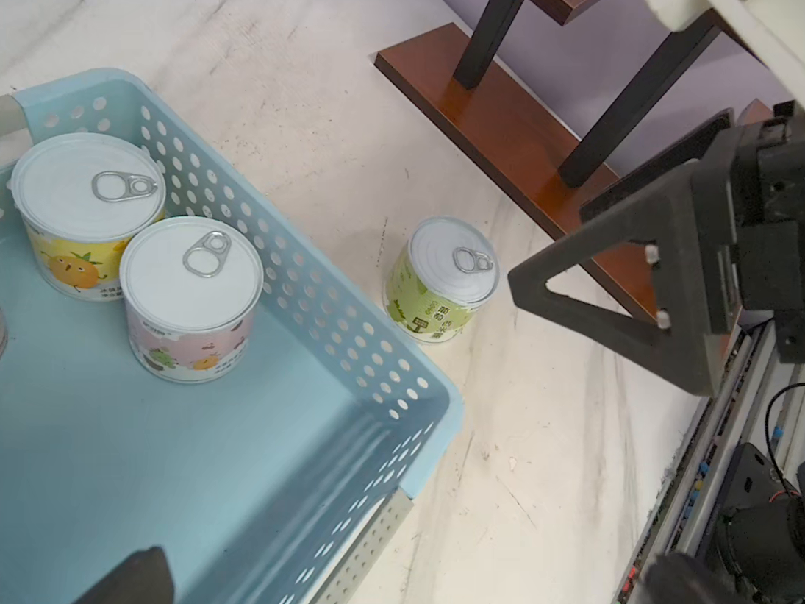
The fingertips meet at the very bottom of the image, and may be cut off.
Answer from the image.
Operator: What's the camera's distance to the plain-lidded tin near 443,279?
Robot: 35.8 centimeters
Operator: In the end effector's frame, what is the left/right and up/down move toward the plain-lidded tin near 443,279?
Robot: right 2.1 centimeters, down 6.2 centimeters
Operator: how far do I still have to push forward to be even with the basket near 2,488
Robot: 12.4 centimeters
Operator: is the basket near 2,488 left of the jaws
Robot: yes
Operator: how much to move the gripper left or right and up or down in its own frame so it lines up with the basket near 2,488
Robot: left 21.1 centimeters, down 10.8 centimeters
